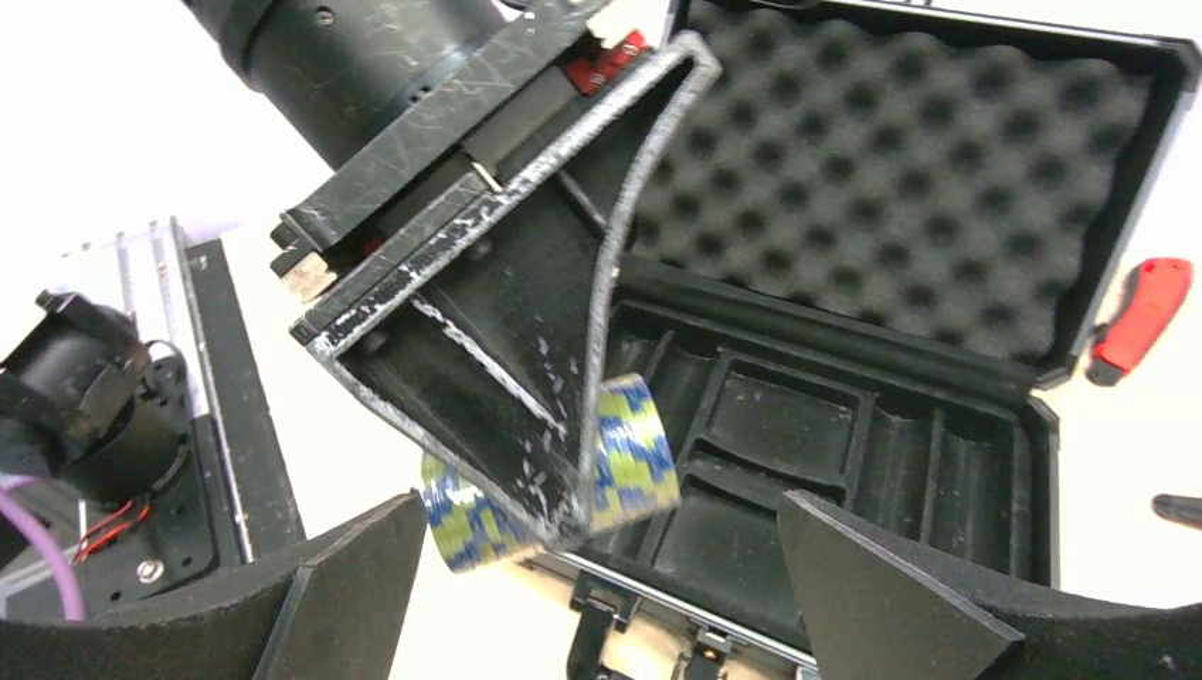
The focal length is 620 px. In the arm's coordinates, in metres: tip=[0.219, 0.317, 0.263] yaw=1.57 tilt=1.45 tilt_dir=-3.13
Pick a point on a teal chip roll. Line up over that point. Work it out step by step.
Teal chip roll: at (482, 539)
Going straight down, the gripper lands at: (603, 512)
Offset right in the image ~ -0.033 m
Offset up in the image ~ 0.000 m
Image right, in the arm's axes = (cos(yaw), sin(yaw)) = (cos(1.57), sin(1.57)) = (0.001, 1.000)
Image up, in the arm's axes = (-sin(yaw), cos(yaw)) = (-1.000, 0.001)
Move = offset right * image right + offset up * image up = -0.033 * (0.001, 1.000) + 0.000 * (-1.000, 0.001) = (0.000, -0.033) m
New position = tip + move = (0.219, 0.317) + (0.000, -0.033) = (0.219, 0.284) m
Length of the move = sqrt(0.000**2 + (-0.033)**2) = 0.033 m
Lined up before moving (within 0.02 m)? 0.033 >= 0.02, so no
